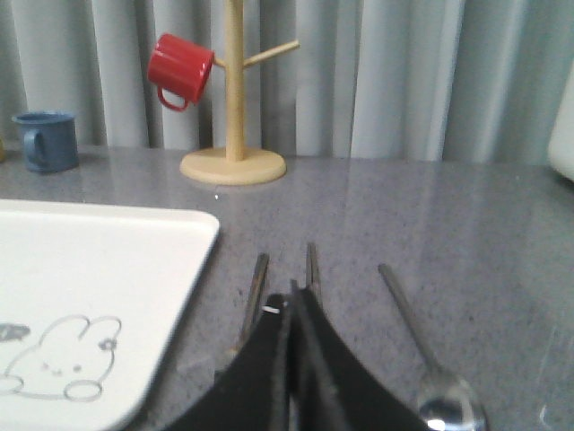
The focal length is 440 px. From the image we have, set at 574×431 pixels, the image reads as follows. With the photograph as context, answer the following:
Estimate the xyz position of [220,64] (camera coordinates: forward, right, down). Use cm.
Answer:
(58.5, -8.4, -18.6)

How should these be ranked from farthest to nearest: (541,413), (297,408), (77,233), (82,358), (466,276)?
(77,233) → (466,276) → (82,358) → (541,413) → (297,408)

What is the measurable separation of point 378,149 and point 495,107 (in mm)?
180

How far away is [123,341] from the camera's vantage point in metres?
0.286

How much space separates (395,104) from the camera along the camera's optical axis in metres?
0.677

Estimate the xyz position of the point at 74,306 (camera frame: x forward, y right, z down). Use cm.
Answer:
(31.8, -15.0, 7.2)

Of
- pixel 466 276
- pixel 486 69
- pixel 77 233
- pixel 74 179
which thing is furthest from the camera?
pixel 486 69

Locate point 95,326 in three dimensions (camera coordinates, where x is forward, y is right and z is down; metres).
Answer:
(0.299, -0.127, 0.081)

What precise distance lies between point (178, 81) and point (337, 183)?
0.809 feet

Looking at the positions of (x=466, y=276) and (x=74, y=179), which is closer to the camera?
(x=466, y=276)

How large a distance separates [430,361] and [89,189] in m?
0.443

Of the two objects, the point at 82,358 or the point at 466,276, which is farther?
the point at 466,276

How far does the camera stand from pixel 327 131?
28.03 inches

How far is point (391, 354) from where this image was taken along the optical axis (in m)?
0.285

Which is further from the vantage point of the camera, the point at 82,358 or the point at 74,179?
the point at 74,179

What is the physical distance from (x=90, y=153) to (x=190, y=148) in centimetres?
15.4

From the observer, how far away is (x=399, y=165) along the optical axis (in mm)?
688

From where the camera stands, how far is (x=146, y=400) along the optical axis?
24.4cm

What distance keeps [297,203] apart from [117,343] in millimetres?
284

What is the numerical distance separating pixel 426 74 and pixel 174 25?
38.6cm

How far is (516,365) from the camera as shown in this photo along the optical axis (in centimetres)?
27.9

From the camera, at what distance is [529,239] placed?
449 mm

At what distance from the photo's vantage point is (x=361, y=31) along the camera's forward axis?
63.7 cm
